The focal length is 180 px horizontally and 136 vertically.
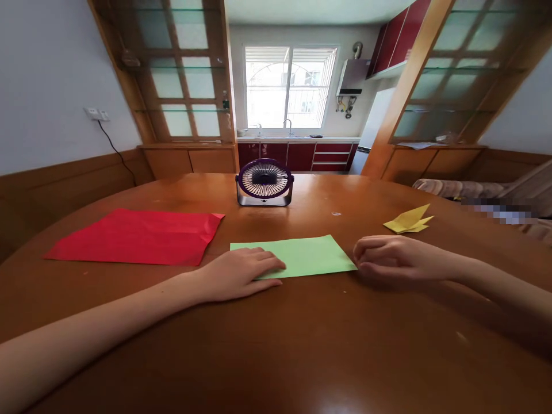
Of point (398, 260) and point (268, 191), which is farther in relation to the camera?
point (268, 191)

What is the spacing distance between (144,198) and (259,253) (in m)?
0.527

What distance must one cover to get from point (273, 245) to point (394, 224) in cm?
30.3

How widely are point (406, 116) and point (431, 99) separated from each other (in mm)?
261

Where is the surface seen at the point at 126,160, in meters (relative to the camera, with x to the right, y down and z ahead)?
(-1.238, -0.518, 1.427)

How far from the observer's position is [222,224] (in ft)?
1.420

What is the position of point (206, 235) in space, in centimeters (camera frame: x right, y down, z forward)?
(-15.2, 8.4, 38.8)

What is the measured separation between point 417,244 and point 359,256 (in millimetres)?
81

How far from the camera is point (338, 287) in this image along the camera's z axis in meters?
0.284

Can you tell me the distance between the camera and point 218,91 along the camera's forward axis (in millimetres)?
1551

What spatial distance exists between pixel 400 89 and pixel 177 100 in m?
1.956

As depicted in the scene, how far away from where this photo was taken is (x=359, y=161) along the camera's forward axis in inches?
106.49

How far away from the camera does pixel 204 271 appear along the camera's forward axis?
234 millimetres

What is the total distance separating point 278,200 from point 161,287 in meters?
0.423

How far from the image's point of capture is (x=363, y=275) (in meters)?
0.307

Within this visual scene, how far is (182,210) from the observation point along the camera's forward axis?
49.8 centimetres

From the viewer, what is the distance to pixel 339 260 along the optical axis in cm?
32.8

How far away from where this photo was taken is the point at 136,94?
1.490 m

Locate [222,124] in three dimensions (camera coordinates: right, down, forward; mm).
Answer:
(-516, -1050, 1729)
